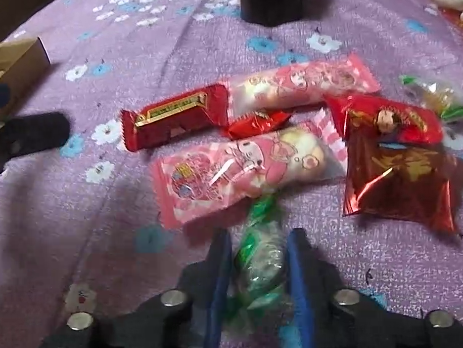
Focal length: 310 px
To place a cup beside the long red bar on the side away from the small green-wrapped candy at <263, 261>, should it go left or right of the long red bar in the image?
left
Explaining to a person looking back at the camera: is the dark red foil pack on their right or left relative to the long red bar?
left
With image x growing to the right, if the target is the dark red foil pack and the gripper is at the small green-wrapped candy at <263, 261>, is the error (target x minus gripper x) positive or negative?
positive
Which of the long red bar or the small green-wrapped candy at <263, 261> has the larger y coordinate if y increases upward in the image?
the long red bar
